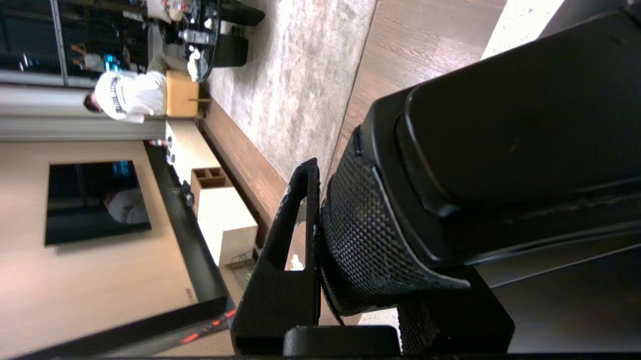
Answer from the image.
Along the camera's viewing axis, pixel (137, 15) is 377.7 cm out.
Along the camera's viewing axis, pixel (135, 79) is 318.9 cm out.
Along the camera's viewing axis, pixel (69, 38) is 388.2 cm out.
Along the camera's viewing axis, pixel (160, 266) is 270.9 cm out.
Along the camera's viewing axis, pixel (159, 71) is 346.0 cm out.
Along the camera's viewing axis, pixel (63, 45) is 389.6 cm out.
